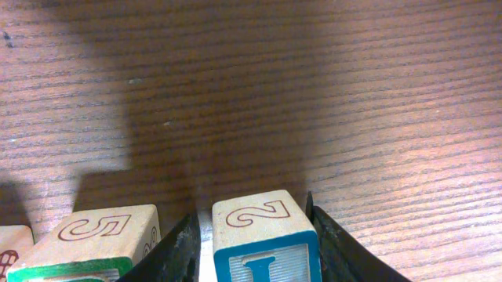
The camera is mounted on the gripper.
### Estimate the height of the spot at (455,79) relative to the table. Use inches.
Its height is 0.0 inches.

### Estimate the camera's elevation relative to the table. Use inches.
It's 3.6 inches up.

